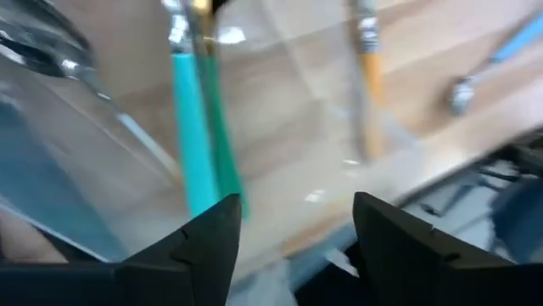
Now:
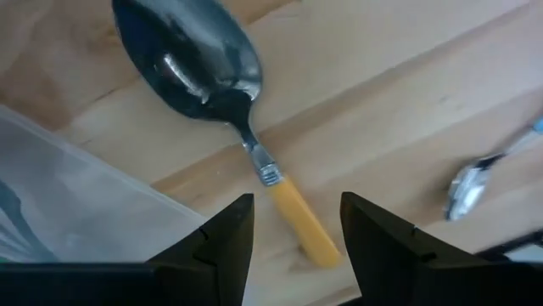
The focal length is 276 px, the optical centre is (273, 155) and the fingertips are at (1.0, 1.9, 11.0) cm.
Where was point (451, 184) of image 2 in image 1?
[449, 93]
